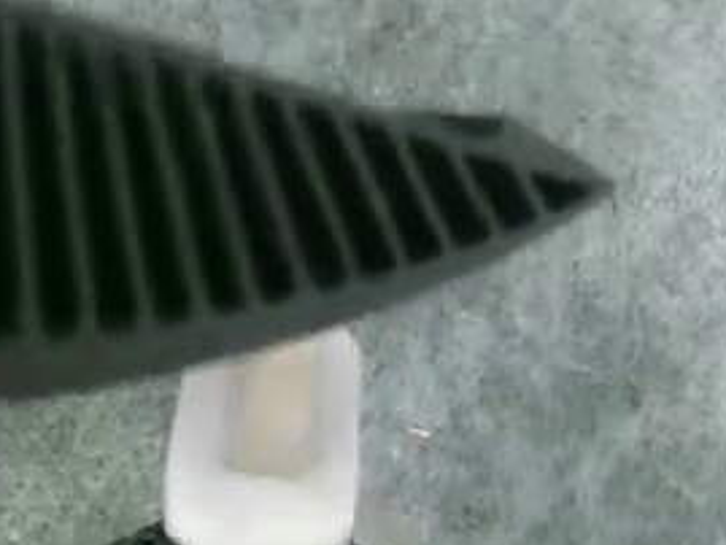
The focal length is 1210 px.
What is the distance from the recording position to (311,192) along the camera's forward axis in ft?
0.261

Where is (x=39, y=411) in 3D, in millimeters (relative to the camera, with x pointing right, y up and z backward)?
(-56, -24, -208)

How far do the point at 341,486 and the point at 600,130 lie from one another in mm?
141

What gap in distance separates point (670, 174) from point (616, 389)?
0.136 feet

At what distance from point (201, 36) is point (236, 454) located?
127 mm

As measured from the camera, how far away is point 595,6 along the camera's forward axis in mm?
228

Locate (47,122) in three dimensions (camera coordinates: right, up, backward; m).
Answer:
(-0.018, 0.009, -0.072)

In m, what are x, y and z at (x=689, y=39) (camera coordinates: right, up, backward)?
(0.060, 0.043, -0.231)

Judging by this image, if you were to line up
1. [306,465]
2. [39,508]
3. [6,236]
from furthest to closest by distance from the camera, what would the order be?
[39,508], [306,465], [6,236]

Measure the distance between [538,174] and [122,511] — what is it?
0.140 m

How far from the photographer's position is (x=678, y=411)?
229mm

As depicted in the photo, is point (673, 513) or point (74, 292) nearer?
point (74, 292)

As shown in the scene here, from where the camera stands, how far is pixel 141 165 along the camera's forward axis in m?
0.075

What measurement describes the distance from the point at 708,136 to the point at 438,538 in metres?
0.090

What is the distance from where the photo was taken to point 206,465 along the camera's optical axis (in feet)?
0.334

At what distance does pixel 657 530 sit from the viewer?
0.227 m

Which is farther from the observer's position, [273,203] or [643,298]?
[643,298]

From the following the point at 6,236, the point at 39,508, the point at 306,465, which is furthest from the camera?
the point at 39,508

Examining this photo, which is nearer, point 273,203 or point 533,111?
point 273,203

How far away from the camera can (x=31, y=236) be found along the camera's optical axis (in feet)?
0.229

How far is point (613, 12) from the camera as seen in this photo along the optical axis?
0.751ft

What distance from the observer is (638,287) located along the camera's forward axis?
0.228m
